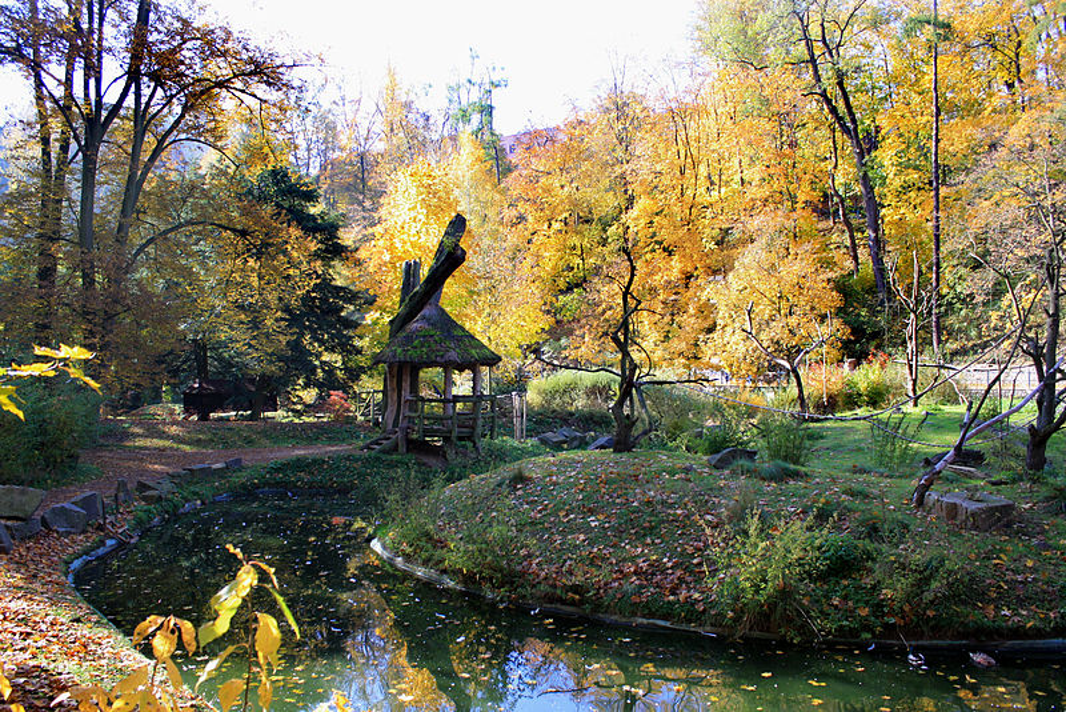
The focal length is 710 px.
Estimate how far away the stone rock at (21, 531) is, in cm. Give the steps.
Opposite edges: (7, 530), (41, 527)
Real size ≈ 37.3 cm
Apparent size = sqrt((41 - 7)^2 + (530 - 527)^2) = 34 px
Distance from the camera = focal length * real size / apparent size = 710 * 37.3 / 34 = 778.9 cm
